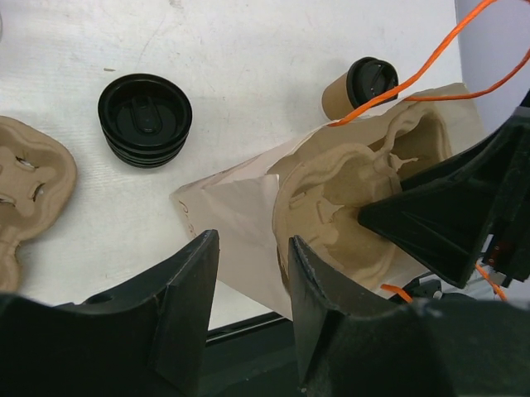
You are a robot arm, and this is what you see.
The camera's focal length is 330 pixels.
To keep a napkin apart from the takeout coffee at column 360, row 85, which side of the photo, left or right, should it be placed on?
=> left
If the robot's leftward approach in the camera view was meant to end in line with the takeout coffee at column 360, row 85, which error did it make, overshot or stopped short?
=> overshot
